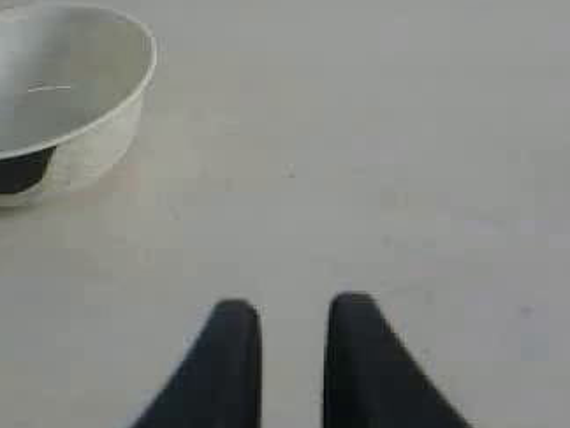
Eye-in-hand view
Q1. How far off is the white bowl at [16, 94] from whoever took this picture?
A1. 46.7 cm

Q2. How far off is the surface at [375, 44] from whoever took this picture?
A2. 48.5 cm

Q3. How far off is the surface at [106, 233] from whoever took this picture?
A3. 38.7 cm

